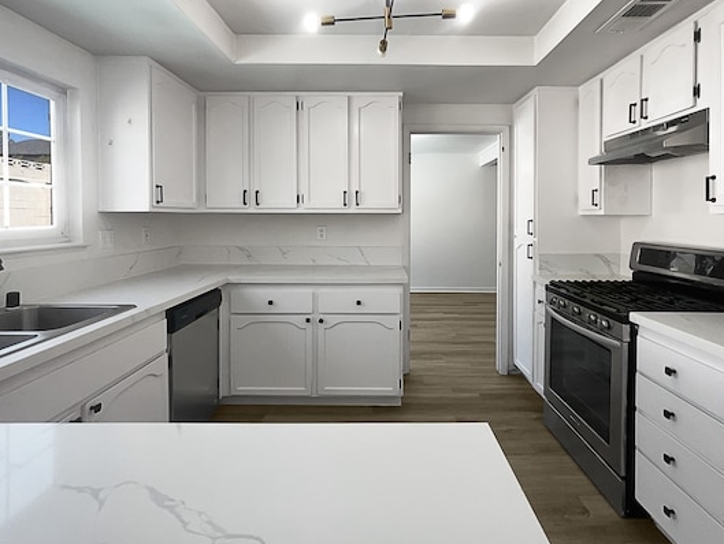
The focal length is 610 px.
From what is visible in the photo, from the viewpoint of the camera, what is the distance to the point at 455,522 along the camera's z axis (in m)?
0.70

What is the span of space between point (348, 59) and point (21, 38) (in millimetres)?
1635

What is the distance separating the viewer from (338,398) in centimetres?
402

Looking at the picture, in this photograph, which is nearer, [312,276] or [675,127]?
[675,127]

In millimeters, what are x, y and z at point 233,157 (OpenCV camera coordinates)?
(-888, -787, 4247)

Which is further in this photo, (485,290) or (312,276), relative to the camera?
(485,290)

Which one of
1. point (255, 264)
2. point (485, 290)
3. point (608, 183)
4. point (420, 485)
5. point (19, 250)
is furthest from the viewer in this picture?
point (485, 290)

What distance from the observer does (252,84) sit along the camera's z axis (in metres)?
4.01

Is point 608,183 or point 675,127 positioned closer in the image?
point 675,127

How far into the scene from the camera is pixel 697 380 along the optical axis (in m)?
2.01

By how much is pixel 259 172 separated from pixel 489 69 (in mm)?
1662

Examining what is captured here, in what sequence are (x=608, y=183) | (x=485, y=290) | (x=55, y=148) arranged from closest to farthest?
(x=55, y=148) < (x=608, y=183) < (x=485, y=290)

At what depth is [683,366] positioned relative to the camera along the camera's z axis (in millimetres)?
2093

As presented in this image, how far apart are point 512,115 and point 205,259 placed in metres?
2.59

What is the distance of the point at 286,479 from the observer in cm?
83

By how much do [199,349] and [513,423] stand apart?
1.94m

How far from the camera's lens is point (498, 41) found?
3536mm

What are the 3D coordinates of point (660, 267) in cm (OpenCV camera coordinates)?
(156, -2, 322)

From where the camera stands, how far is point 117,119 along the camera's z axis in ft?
11.2

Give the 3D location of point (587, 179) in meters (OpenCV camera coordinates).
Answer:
(1.45, -0.59, 3.96)

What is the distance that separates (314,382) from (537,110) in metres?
2.35

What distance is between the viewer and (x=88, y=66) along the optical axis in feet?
10.9

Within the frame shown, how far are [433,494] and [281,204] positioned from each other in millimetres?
3612
